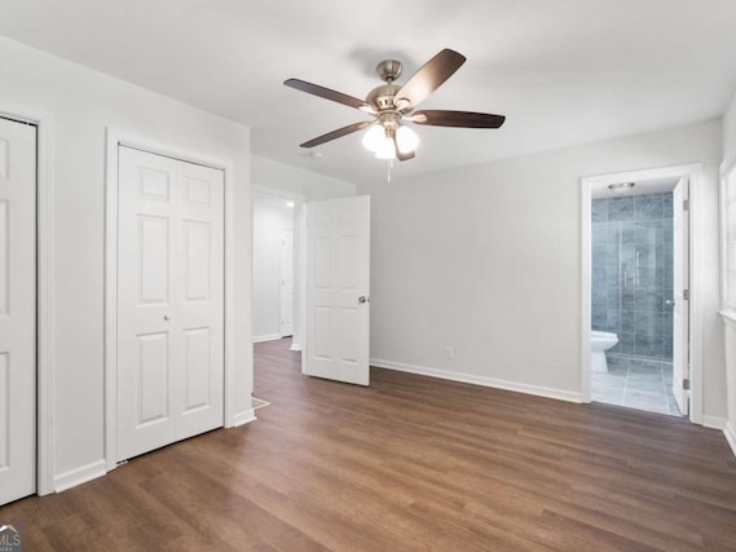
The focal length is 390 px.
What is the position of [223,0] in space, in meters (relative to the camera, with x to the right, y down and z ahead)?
(-0.66, -1.24, 1.72)

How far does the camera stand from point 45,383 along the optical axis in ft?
6.78

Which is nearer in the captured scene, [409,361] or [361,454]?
[361,454]

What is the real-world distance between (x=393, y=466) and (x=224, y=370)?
1.49 m

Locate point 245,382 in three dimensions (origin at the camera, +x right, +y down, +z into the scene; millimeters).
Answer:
(-1029, 884, 3184)

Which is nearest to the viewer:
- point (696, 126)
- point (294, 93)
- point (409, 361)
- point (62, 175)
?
point (62, 175)

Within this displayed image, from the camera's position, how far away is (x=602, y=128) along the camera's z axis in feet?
10.9

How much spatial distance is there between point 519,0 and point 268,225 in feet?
20.0

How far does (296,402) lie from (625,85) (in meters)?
3.55

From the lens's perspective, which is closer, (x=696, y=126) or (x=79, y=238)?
(x=79, y=238)

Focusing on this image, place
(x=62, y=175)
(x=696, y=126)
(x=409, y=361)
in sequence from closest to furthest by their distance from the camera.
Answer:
1. (x=62, y=175)
2. (x=696, y=126)
3. (x=409, y=361)

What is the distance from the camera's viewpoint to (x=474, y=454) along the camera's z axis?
2.66 meters

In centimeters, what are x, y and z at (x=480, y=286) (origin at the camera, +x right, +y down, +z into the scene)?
(124, 12, 435)

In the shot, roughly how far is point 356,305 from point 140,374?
228 centimetres

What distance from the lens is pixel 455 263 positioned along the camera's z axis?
4.52 metres

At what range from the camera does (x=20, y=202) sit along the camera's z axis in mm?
1993

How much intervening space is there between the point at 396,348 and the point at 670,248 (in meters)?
4.08

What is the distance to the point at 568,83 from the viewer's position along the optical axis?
8.28 feet

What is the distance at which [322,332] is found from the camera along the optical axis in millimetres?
4513

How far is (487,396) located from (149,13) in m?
3.96

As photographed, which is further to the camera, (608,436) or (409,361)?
(409,361)

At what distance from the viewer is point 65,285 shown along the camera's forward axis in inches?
85.1

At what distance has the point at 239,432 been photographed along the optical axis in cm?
296
